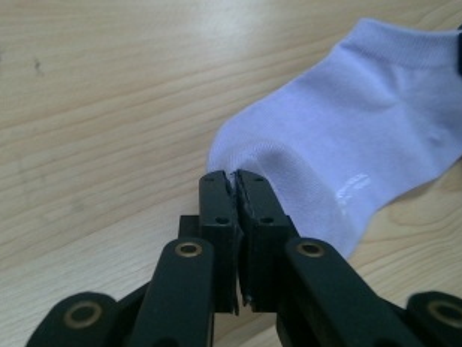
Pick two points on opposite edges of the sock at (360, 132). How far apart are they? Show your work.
Actual size ~ 8.3 cm
Endpoints: (308, 71), (410, 189)
Size in the image = sqrt((410 - 308)**2 + (189 - 71)**2) = 156 px
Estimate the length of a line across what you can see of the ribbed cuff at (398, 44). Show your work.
Actual size ~ 1.7 cm
Endpoints: (396, 63), (401, 28)
Size in the image = sqrt((401 - 396)**2 + (63 - 28)**2) = 35 px
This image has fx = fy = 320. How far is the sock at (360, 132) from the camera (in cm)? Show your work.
Depth = focal length * actual size / size in the image = 320 * 8.3 / 156 = 17.0 cm
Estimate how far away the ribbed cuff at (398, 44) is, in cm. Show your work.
Depth = focal length * actual size / size in the image = 320 * 1.7 / 35 = 15.5 cm
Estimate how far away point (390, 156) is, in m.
0.171
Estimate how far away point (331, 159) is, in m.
0.167
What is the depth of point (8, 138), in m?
0.165
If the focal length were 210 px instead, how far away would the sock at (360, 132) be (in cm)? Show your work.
Depth = focal length * actual size / size in the image = 210 * 8.3 / 156 = 11.2 cm
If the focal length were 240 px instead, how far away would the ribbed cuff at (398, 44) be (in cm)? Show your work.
Depth = focal length * actual size / size in the image = 240 * 1.7 / 35 = 11.7 cm
